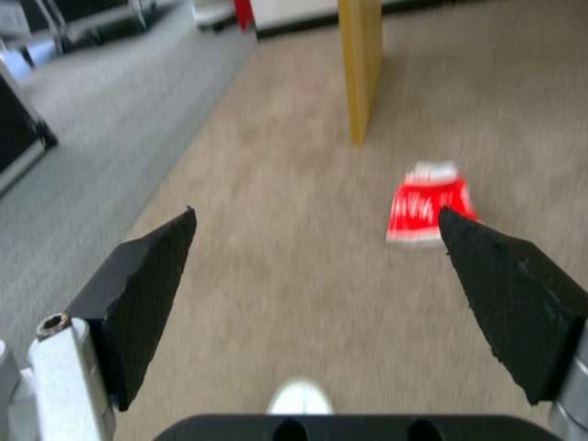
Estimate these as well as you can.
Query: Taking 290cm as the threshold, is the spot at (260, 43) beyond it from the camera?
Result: no
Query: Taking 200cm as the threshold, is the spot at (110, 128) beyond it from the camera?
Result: no
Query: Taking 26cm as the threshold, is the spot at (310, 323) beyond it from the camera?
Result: yes
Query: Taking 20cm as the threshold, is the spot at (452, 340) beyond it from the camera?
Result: yes
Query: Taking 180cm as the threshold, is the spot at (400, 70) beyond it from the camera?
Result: no
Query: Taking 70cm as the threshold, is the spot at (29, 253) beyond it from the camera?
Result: yes
